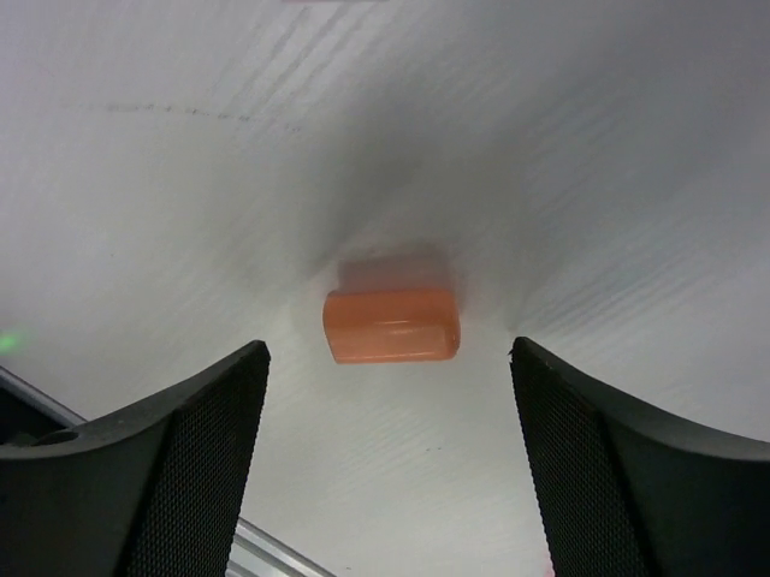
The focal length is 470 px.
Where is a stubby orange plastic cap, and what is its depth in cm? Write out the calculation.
Pixel: (397, 325)
Edge pixels: (325, 329), (458, 323)
Size in the image = √((458 − 325)² + (329 − 323)²) = 133 px
Real size ≈ 4.1 cm
Depth = focal length × real size / size in the image = 470 × 4.1 / 133 = 14.5 cm
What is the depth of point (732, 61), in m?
0.106
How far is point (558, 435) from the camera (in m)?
0.106
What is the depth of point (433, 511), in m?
0.221
